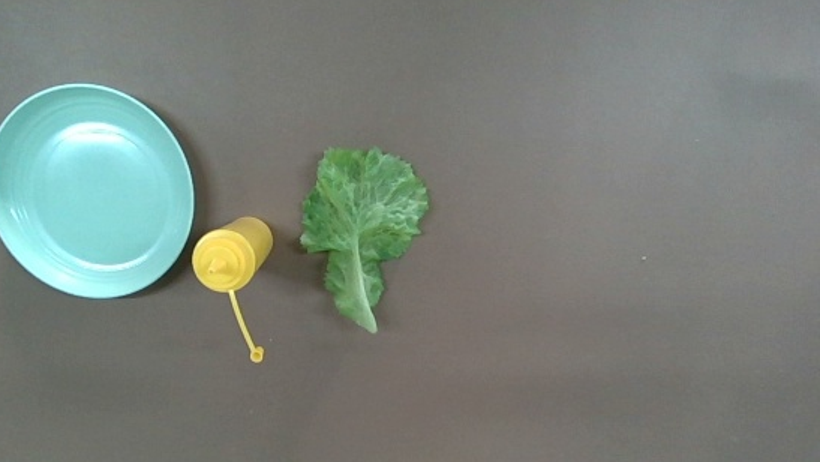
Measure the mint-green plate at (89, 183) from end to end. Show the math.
Real size ≈ 19.8 cm
Edge pixels: (11, 112), (167, 268)
Size in the image = √((167 − 11)² + (268 − 112)²) = 221 px
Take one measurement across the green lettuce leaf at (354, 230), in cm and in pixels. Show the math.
Real size ≈ 14.1 cm
Edge pixels: (328, 290), (389, 154)
Size in the image = √((389 − 328)² + (290 − 154)²) = 149 px
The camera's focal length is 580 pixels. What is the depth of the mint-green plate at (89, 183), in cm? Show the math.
Depth = focal length × real size / size in the image = 580 × 19.8 / 221 = 52.0 cm
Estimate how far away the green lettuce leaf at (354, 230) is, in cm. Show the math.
Depth = focal length × real size / size in the image = 580 × 14.1 / 149 = 54.9 cm
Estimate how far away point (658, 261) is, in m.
0.567
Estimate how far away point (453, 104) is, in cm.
53.9
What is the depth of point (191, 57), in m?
0.536
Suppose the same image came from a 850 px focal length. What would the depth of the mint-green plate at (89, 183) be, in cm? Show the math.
Depth = focal length × real size / size in the image = 850 × 19.8 / 221 = 76.2 cm
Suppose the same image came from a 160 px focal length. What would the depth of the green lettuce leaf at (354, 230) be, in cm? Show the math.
Depth = focal length × real size / size in the image = 160 × 14.1 / 149 = 15.1 cm
